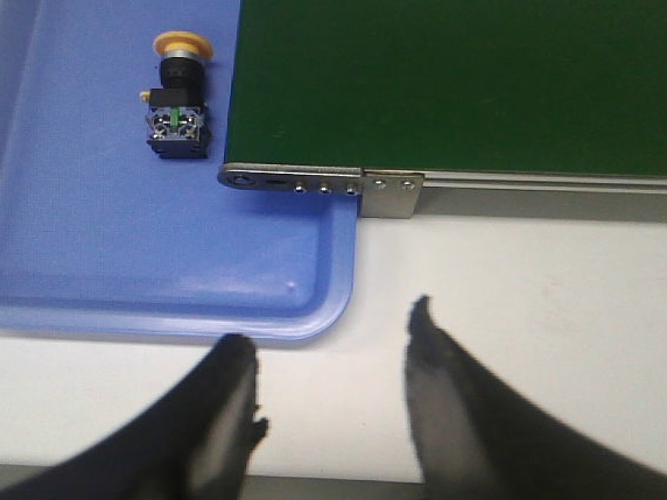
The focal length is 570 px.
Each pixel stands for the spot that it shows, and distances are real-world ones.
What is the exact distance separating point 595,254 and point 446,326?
0.11 meters

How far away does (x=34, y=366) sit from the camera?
34.3cm

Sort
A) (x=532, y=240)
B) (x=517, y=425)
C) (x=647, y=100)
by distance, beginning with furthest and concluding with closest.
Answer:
(x=532, y=240)
(x=647, y=100)
(x=517, y=425)

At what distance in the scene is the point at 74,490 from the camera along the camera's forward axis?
0.210ft

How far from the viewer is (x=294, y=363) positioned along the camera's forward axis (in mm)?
344

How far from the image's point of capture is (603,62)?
0.33m

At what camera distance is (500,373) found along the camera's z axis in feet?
1.13

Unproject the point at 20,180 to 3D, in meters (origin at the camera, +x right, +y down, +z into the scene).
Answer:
(-0.208, -0.046, 0.380)

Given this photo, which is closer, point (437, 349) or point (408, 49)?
point (437, 349)

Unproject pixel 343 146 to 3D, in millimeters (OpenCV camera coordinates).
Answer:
(5, -57, 313)

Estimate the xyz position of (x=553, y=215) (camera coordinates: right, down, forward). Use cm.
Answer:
(14.1, -2.3, 36.8)

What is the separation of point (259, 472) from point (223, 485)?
256mm

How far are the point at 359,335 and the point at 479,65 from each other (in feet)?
0.57

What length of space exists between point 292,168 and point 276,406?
0.457 feet

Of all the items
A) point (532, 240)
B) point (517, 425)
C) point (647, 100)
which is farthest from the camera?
point (532, 240)

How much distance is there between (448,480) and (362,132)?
0.25m

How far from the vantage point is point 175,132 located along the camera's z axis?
0.35 meters

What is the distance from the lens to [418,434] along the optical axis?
10.8 centimetres

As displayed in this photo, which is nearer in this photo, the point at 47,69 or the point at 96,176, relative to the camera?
the point at 96,176

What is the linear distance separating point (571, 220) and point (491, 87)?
4.25 inches

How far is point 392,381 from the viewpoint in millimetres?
343

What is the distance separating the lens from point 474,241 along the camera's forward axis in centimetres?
36.6
